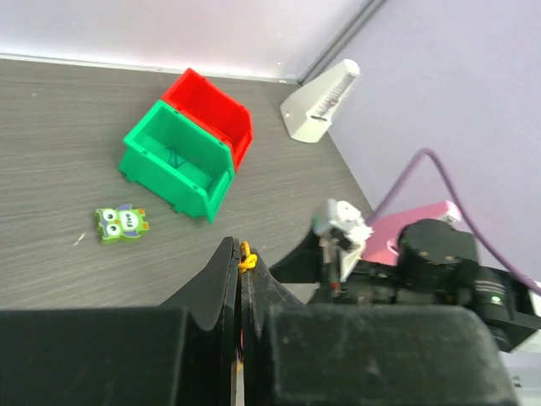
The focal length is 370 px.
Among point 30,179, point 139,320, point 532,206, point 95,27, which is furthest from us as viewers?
point 532,206

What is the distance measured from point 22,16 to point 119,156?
0.833 ft

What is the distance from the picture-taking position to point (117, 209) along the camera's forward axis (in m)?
0.519

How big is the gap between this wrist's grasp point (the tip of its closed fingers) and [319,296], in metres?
0.250

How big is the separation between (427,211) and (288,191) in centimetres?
27.6

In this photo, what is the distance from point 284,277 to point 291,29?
0.622m

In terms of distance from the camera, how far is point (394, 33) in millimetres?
873

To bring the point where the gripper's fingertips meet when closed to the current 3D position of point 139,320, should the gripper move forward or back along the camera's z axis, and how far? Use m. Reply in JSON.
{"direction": "back", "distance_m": 0.116}

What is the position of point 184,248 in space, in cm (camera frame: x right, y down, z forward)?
(-13.6, 7.2, 57.1)

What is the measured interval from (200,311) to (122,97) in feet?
2.181

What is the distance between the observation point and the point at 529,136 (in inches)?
28.28

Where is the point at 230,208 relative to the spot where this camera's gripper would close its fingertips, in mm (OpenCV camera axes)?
(-61, -9, 517)

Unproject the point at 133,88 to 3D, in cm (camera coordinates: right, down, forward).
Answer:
(-26.0, -21.7, 67.6)

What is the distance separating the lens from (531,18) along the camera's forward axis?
69.2 centimetres

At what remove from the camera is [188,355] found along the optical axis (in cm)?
3.8

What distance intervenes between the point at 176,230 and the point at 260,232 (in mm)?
167

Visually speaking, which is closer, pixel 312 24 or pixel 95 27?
pixel 95 27

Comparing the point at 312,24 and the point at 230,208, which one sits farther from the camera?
the point at 312,24

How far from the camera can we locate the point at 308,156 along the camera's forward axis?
0.882 metres

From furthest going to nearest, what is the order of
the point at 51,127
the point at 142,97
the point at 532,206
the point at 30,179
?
1. the point at 532,206
2. the point at 142,97
3. the point at 51,127
4. the point at 30,179

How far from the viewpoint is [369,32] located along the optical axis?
0.915m

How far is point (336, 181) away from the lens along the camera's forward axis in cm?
89.8

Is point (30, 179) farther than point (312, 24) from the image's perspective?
No

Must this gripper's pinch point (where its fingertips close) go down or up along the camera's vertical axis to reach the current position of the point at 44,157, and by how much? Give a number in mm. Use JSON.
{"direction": "up", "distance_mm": 85}

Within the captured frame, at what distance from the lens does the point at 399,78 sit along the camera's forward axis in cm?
87.9

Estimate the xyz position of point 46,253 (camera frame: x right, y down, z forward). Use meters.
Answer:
(-0.291, 0.065, 0.452)

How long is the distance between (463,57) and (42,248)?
0.847 meters
